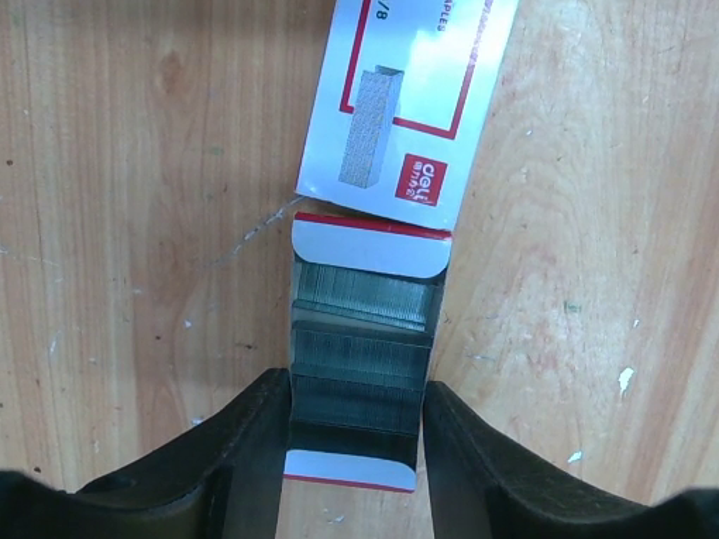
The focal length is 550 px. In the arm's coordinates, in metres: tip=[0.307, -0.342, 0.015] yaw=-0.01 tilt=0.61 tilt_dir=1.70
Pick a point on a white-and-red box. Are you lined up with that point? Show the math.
White-and-red box: pixel (426, 34)
Spot straight below the gripper: (355, 386)
Gap right in the picture ≈ 0.015 m
Gap up in the picture ≈ 0.085 m
Picture right, in the arm's axes = (cos(yaw), sin(yaw)) = (cos(-0.01), sin(-0.01)) = (1.000, -0.010)
Picture up, in the arm's axes = (-sin(yaw), cos(yaw)) = (0.010, 1.000)
Move = gap right · picture right + gap up · picture up = 0.015 · (1.000, -0.010) + 0.085 · (0.010, 1.000) = (0.016, 0.085) m
Target = tip + move = (0.307, -0.342) + (0.016, 0.085) = (0.323, -0.257) m
Distance to move = √(0.016² + 0.085²) = 0.086 m
Lined up (within 0.02 m)? 0.086 ≥ 0.02, so no
